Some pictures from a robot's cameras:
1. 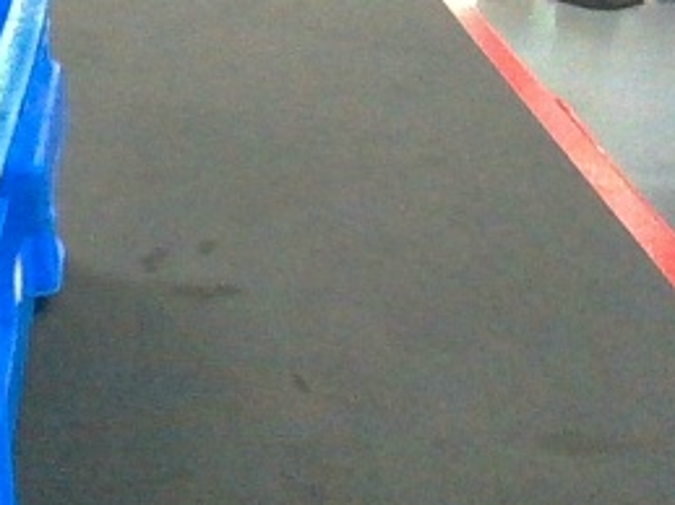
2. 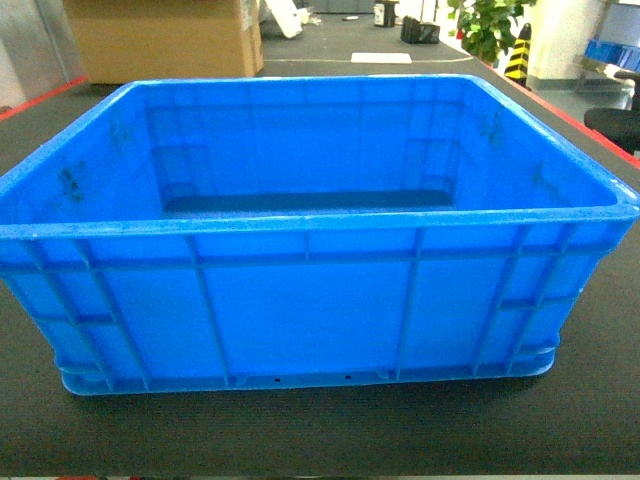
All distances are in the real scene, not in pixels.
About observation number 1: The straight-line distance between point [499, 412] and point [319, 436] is 89 millimeters.
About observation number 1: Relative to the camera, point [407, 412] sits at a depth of 492 millimeters.
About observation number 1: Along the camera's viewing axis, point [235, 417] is 472 millimeters out.
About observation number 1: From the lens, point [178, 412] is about 471 millimeters away.
